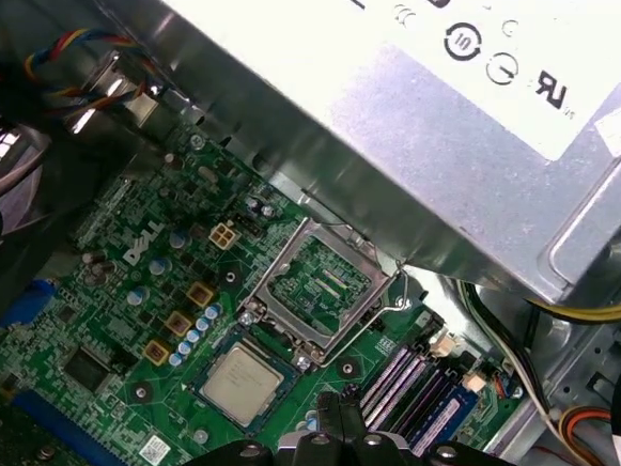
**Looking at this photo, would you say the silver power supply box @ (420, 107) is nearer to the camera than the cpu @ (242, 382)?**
yes

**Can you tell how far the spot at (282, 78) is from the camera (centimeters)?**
7.4 cm

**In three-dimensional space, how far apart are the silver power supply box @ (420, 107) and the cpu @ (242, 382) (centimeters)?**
17.3 cm

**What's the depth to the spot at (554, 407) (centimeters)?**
19.8 cm

